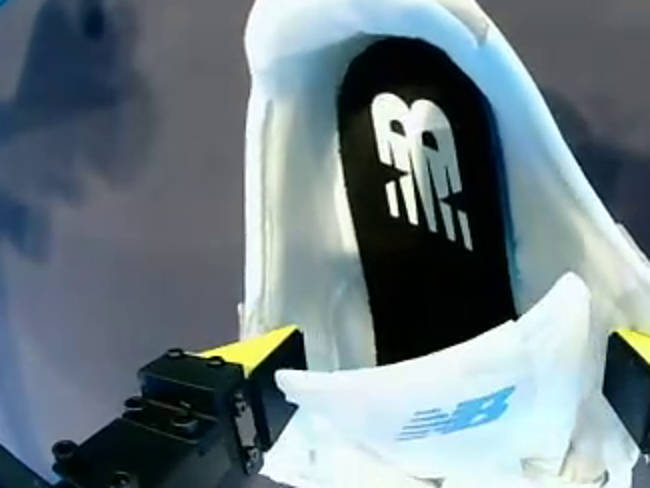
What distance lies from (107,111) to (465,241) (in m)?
0.236

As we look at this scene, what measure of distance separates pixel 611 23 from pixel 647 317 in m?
0.146

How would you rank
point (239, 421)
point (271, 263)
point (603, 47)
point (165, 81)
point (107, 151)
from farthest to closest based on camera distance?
point (107, 151)
point (165, 81)
point (603, 47)
point (271, 263)
point (239, 421)

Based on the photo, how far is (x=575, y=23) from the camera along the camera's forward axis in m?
0.146

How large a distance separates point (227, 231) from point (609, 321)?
0.185 meters

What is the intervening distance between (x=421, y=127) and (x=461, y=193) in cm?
2.7

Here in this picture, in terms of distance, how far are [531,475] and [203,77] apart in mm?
232

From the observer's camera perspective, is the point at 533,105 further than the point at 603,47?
No

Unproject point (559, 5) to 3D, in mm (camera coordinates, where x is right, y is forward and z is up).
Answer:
(101, 147, 110)

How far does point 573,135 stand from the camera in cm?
15.8

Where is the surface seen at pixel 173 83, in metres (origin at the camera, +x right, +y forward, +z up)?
(-0.093, 0.221, 0.086)

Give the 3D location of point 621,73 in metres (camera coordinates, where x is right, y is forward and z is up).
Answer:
(0.130, 0.144, 0.077)

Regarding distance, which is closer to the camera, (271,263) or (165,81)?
(271,263)

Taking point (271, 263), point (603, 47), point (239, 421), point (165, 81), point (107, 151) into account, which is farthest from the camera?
point (107, 151)

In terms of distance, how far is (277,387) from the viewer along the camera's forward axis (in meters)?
0.102

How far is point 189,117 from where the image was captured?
0.723ft

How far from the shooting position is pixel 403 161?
0.468 ft

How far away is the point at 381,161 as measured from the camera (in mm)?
145

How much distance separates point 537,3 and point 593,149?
0.074 metres

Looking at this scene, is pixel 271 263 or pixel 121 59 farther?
pixel 121 59

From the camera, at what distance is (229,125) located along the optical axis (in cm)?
21.2

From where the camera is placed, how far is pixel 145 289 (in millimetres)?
254

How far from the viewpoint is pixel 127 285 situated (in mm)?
260
